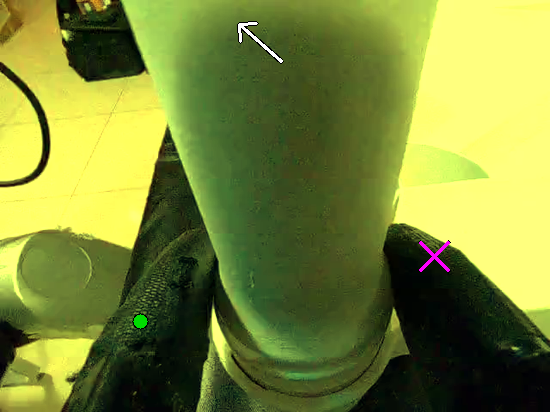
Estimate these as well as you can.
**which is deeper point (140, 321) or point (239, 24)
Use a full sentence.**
Of the two, point (140, 321) and point (239, 24), the farther is point (140, 321).

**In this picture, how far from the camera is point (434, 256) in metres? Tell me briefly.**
The depth at point (434, 256) is 0.079 m.

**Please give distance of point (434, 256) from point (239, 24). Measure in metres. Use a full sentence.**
A straight line from point (434, 256) to point (239, 24) would be 0.065 m long.

